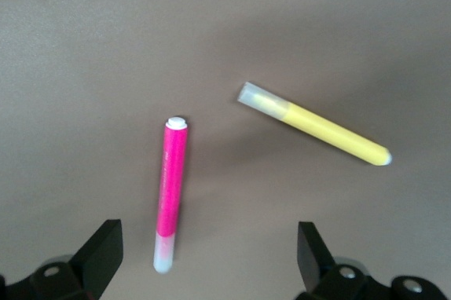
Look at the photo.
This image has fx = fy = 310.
1. If this image were shown on a transparent display and viewed from its back, is the magenta pen near (176, 127) to the right or left of the yellow pen near (254, 96)?
right
2. If columns are counted from the image's right edge, is the magenta pen near (176, 127)'s column number minus the yellow pen near (254, 96)'s positive or negative?
positive
